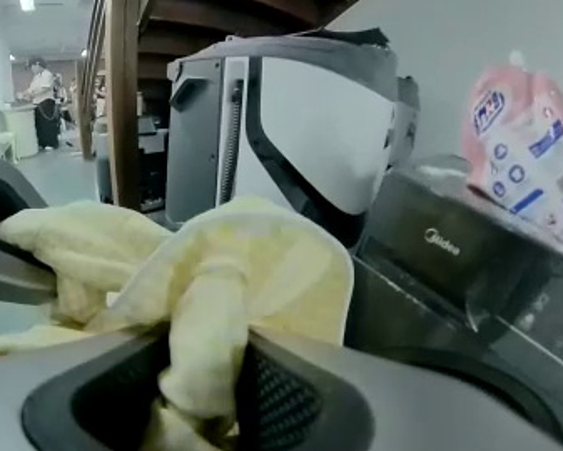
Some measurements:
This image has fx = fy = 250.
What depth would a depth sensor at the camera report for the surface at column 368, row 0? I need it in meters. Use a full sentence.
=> From the viewpoint of this photo, the surface at column 368, row 0 is 1.31 meters away.
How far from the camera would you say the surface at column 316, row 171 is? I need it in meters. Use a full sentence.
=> The surface at column 316, row 171 has a depth from the camera of 0.58 meters.
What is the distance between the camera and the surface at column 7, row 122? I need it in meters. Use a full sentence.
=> The depth of the surface at column 7, row 122 is 1.86 meters.
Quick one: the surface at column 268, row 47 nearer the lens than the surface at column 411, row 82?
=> yes
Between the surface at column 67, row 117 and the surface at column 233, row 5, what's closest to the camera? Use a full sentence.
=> The surface at column 67, row 117 and the surface at column 233, row 5 differ in depth, and the closer of them is the surface at column 233, row 5.
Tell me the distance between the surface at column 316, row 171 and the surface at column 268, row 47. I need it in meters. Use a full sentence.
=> In the real scene, the surface at column 316, row 171 and the surface at column 268, row 47 are separated by 0.31 meters, point to point.
